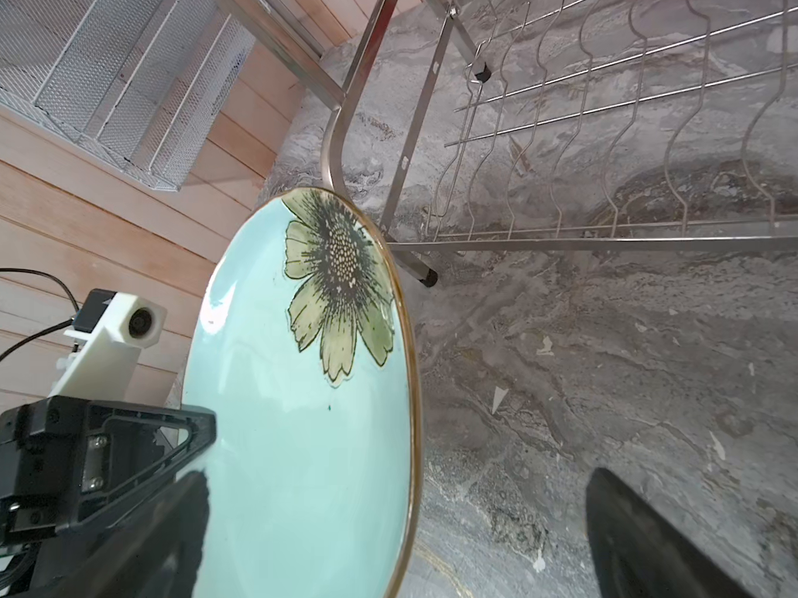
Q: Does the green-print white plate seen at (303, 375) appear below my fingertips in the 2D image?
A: no
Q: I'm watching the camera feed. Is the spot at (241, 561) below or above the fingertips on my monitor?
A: below
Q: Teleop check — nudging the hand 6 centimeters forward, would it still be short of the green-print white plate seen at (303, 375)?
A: yes
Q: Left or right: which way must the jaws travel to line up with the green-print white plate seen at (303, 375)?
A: left
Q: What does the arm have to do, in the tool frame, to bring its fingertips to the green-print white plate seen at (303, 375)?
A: left: 4.1 centimeters / down: 3.6 centimeters / forward: 8.0 centimeters
